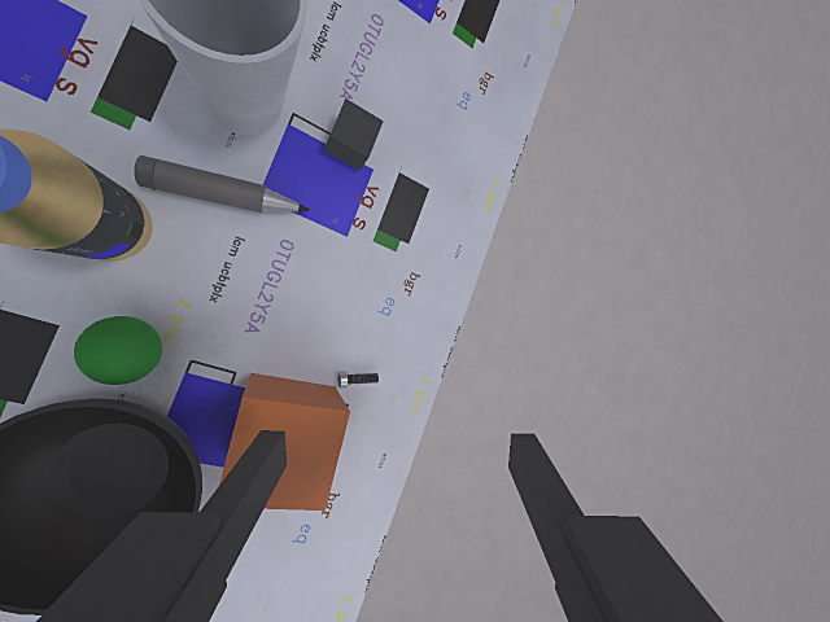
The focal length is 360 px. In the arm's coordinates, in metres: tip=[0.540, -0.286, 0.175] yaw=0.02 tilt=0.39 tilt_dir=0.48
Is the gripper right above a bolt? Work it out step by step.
Bolt: at (355, 379)
Going straight down, the gripper lands at: (336, 367)
Gap right in the image ≈ 0.013 m
Gap up in the image ≈ -0.008 m
Image right, in the arm's axes = (cos(yaw), sin(yaw)) = (cos(0.02), sin(0.02)) = (1.000, 0.020)
Image up, in the arm's axes = (-sin(yaw), cos(yaw)) = (-0.020, 1.000)
Move = gap right × image right + gap up × image up = 0.013 × (1.000, 0.020) + (-0.008) × (-0.020, 1.000) = (0.013, -0.008) m
Goal = tip + move = (0.540, -0.286) + (0.013, -0.008) = (0.553, -0.294) m
Distance to move = √(0.013² + (-0.008)²) = 0.015 m
Lined up (within 0.02 m)? 0.015 < 0.02, so yes
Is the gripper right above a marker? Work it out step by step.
Marker: at (210, 187)
Going straight down, the gripper lands at: (336, 367)
Gap right in the image ≈ -0.081 m
Gap up in the image ≈ 0.122 m
Image right, in the arm's axes = (cos(yaw), sin(yaw)) = (cos(0.02), sin(0.02)) = (1.000, 0.020)
Image up, in the arm's axes = (-sin(yaw), cos(yaw)) = (-0.020, 1.000)
Move = gap right × image right + gap up × image up = -0.081 × (1.000, 0.020) + 0.122 × (-0.020, 1.000) = (-0.083, 0.120) m
Goal = tip + move = (0.540, -0.286) + (-0.083, 0.120) = (0.457, -0.166) m
Distance to move = √((-0.083)² + 0.120²) = 0.146 m
Lined up (within 0.02 m)? 0.146 ≥ 0.02, so no
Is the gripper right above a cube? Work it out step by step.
Cube: at (306, 436)
Going straight down, the gripper lands at: (336, 367)
Gap right in the image ≈ -0.027 m
Gap up in the image ≈ -0.026 m
Image right, in the arm's axes = (cos(yaw), sin(yaw)) = (cos(0.02), sin(0.02)) = (1.000, 0.020)
Image up, in the arm's axes = (-sin(yaw), cos(yaw)) = (-0.020, 1.000)
Move = gap right × image right + gap up × image up = -0.027 × (1.000, 0.020) + (-0.026) × (-0.020, 1.000) = (-0.026, -0.027) m
Goal = tip + move = (0.540, -0.286) + (-0.026, -0.027) = (0.514, -0.313) m
Distance to move = √((-0.026)² + (-0.027)²) = 0.037 m
Lined up (within 0.02 m)? 0.037 ≥ 0.02, so no
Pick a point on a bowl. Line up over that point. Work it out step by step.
Bowl: at (82, 490)
Going straight down, the gripper lands at: (336, 367)
Gap right in the image ≈ -0.154 m
Gap up in the image ≈ -0.066 m
Image right, in the arm's axes = (cos(yaw), sin(yaw)) = (cos(0.02), sin(0.02)) = (1.000, 0.020)
Image up, in the arm's axes = (-sin(yaw), cos(yaw)) = (-0.020, 1.000)
Move = gap right × image right + gap up × image up = -0.154 × (1.000, 0.020) + (-0.066) × (-0.020, 1.000) = (-0.153, -0.069) m
Goal = tip + move = (0.540, -0.286) + (-0.153, -0.069) = (0.387, -0.355) m
Distance to move = √((-0.153)² + (-0.069)²) = 0.168 m
Lined up already (within 0.02 m)? 0.168 ≥ 0.02, so no
